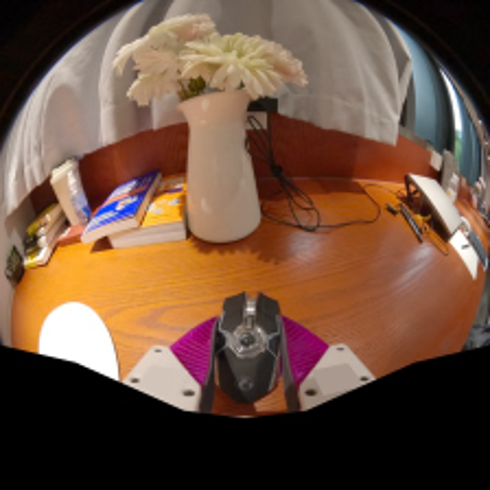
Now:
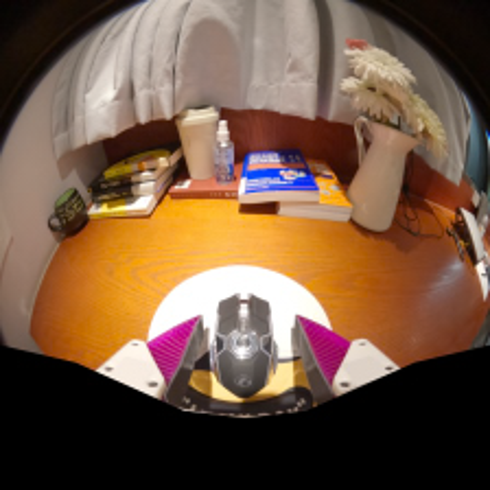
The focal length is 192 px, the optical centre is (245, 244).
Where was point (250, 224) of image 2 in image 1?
[92, 262]
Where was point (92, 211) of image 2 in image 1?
[25, 262]
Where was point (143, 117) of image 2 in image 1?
[28, 187]
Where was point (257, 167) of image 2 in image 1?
[108, 203]
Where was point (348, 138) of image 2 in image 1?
hidden
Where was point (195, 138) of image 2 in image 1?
[60, 192]
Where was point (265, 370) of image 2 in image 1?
moved
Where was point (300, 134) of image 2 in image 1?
[156, 152]
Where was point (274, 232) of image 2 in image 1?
[104, 268]
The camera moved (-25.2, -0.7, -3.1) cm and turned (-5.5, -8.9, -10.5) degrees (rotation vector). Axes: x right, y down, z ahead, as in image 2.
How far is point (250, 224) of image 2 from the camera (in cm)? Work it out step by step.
Same point in image 1: (92, 262)
Lens distortion: too large to triangulate
Depth by eye ≈ 34.3 cm
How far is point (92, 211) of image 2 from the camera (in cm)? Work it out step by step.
Same point in image 1: (25, 262)
Lens distortion: too large to triangulate
Depth by eye ≈ 36.7 cm
